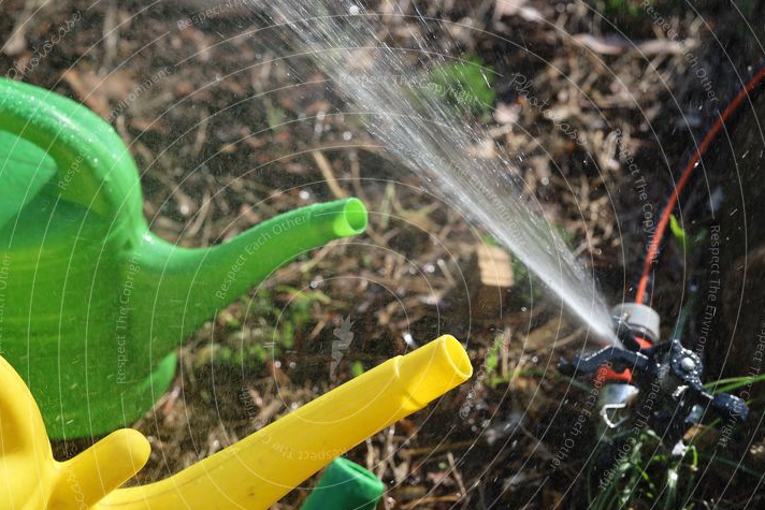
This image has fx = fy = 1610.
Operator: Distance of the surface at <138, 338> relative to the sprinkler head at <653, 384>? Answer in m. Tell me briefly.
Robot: Just about 0.40 m.
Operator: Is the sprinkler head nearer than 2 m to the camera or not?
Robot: Yes
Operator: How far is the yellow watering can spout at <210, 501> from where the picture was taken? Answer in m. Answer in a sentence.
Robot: I'd estimate 1.06 m.
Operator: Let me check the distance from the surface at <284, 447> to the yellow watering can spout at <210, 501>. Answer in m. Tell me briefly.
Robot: Somewhere around 0.06 m.
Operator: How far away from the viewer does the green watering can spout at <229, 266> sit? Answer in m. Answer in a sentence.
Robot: I'd estimate 1.22 m.
